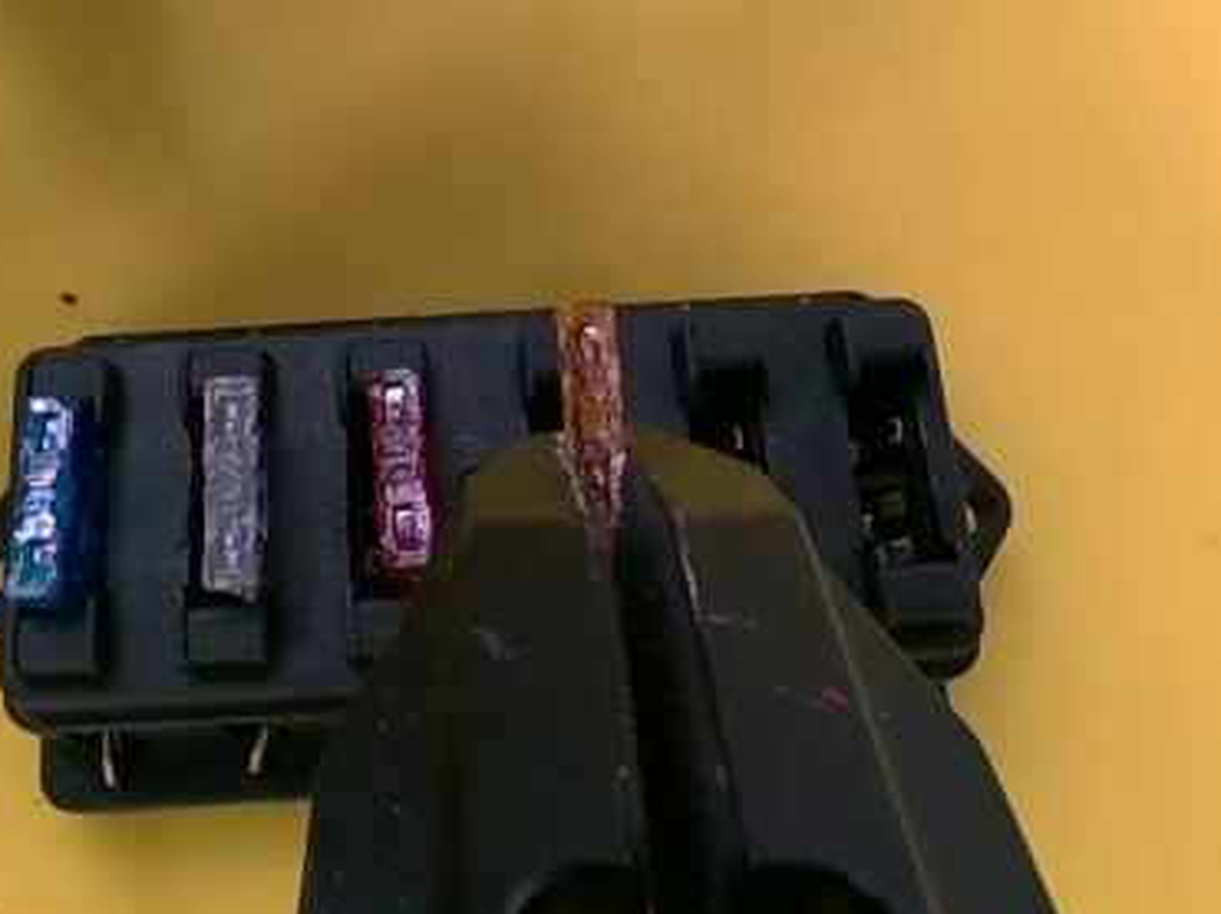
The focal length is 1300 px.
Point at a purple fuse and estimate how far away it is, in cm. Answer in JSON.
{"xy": [232, 466], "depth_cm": 12.6}
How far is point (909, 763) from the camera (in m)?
0.06
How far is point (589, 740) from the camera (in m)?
0.06
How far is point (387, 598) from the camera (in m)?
0.12
